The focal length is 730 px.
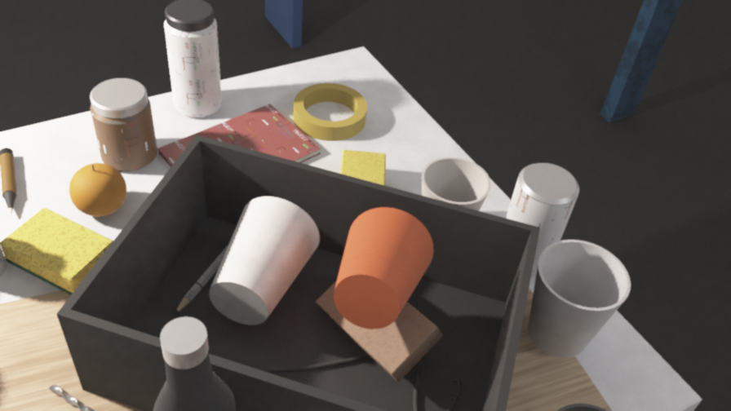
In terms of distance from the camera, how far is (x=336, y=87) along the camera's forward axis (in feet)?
3.46

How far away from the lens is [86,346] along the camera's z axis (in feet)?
2.11

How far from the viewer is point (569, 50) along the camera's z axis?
244.0 cm

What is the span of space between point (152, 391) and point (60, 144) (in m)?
0.43

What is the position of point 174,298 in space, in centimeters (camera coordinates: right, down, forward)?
(-20.5, 10.0, 78.6)

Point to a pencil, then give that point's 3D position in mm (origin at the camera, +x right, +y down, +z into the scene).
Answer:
(201, 281), at (-177, 82, 793)

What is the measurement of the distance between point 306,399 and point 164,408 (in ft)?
0.39

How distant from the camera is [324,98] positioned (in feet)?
3.48

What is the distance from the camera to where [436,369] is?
750 mm

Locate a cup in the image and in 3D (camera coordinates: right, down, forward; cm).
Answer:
(263, 259), at (-10.2, 5.4, 73.1)

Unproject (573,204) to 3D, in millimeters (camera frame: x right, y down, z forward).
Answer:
(223, -1, 787)

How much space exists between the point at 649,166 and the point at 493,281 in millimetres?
1406

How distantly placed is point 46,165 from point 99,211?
13.8cm

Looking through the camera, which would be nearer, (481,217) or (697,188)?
(481,217)

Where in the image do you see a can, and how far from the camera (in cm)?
[544,202], 77.3 cm

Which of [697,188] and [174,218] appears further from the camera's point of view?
[697,188]

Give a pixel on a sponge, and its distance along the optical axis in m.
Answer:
(55,249), 0.783 m

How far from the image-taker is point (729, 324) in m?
1.66

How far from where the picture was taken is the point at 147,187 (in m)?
0.91

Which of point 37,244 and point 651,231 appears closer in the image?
point 37,244

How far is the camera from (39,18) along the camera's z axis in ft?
7.59
